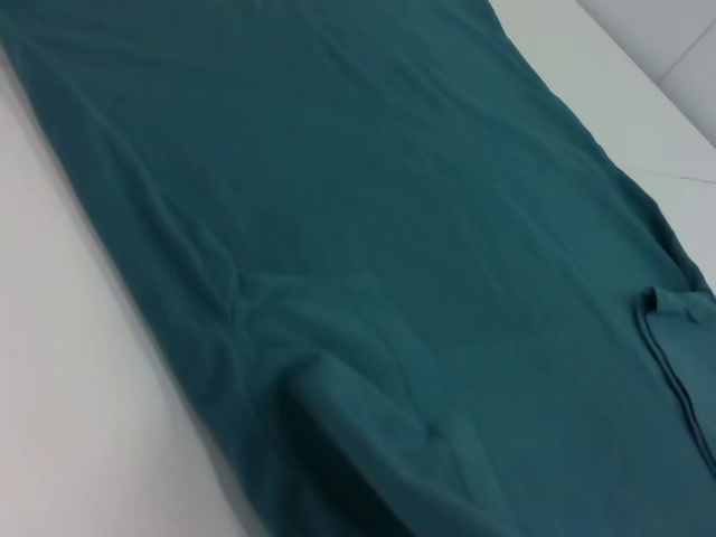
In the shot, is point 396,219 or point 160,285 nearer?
point 160,285

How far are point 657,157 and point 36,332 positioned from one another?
2.103 ft

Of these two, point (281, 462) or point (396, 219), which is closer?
point (281, 462)

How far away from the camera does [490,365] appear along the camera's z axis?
33.9 centimetres

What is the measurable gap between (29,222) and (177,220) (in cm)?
5.8

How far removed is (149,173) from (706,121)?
2.576 feet

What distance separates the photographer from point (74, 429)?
21.8cm

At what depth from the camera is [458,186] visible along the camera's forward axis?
0.445m

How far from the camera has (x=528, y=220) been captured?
0.461 m

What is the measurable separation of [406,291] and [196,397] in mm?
135

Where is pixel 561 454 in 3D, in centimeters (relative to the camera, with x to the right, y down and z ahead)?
(9.8, 8.6, 32.1)

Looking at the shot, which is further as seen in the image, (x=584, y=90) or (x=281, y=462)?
(x=584, y=90)

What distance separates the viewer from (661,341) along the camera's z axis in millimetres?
438

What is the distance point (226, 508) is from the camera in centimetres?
22.6

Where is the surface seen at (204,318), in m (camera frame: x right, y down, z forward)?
(-0.057, 0.018, 0.267)

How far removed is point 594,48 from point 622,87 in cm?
8.8

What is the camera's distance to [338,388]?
0.266 metres

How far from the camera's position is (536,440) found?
1.048 ft

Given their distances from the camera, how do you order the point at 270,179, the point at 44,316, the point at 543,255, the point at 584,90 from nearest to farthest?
the point at 44,316, the point at 270,179, the point at 543,255, the point at 584,90

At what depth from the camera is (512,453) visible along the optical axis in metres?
0.305

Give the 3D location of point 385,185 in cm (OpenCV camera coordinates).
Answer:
(2.1, -5.1, 40.2)

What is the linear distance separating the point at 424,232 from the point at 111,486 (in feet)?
0.755

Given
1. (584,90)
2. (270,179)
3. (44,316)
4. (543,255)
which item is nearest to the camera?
(44,316)
